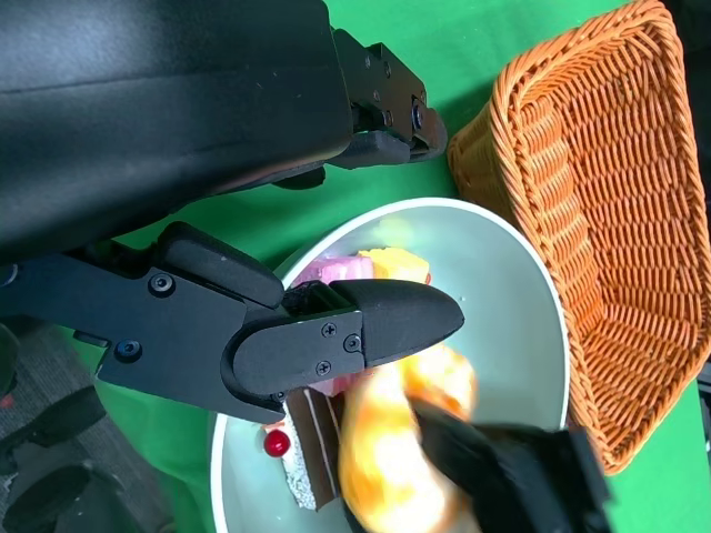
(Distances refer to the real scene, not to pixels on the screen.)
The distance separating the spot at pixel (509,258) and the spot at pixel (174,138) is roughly two hundred ten millimetres.
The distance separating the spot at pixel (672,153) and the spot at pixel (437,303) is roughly three hundred seven millimetres.
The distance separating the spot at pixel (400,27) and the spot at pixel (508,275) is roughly one hundred seventy-nine millimetres.
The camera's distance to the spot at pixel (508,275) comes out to two hundred fifty-seven millimetres.
